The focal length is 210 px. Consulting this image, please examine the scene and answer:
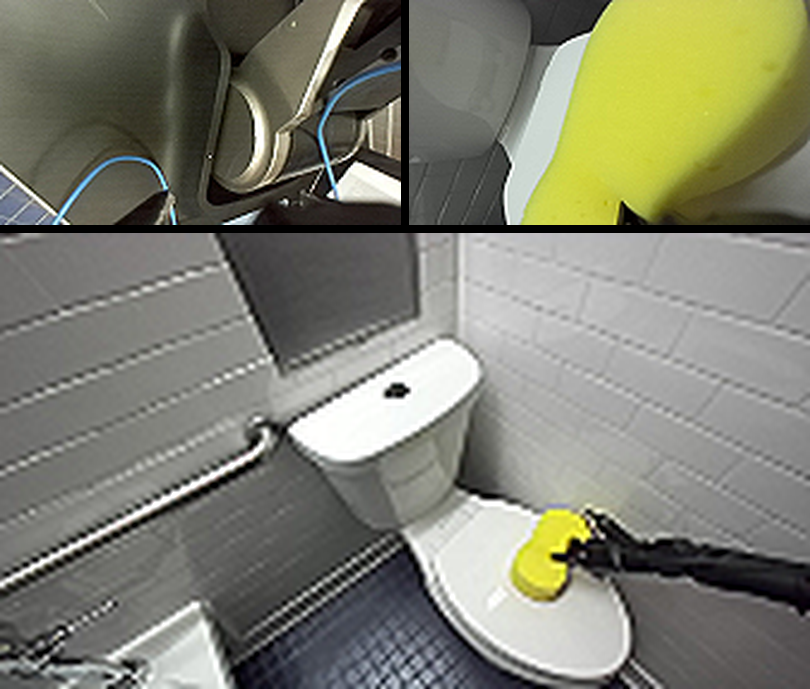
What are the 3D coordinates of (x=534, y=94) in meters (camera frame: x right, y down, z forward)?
(-0.127, -0.036, 0.382)

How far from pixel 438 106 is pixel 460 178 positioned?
0.412 metres

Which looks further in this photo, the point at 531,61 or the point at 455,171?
the point at 455,171

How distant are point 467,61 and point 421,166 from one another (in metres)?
0.422

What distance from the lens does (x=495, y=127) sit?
1.332 ft

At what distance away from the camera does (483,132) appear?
403mm

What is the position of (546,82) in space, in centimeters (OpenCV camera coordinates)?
(-8.0, -4.4, 29.1)

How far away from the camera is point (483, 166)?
67.5 centimetres

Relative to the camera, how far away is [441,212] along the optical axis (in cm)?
66.9

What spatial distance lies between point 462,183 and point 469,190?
48 mm

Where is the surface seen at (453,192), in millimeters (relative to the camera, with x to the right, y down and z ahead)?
(-478, 248, 657)

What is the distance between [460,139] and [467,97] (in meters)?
0.095

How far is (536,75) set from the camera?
377 mm

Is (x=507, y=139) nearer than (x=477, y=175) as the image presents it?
Yes

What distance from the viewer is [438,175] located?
597 millimetres

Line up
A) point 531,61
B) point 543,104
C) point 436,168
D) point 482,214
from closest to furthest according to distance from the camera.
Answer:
point 543,104 < point 531,61 < point 436,168 < point 482,214

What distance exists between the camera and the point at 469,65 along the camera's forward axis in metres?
0.334

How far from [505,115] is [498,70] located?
0.089m

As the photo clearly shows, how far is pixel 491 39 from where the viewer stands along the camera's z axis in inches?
13.45

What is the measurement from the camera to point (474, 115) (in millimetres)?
375

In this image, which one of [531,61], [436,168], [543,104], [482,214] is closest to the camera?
[543,104]

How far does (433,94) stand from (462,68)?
60mm

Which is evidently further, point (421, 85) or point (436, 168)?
point (436, 168)
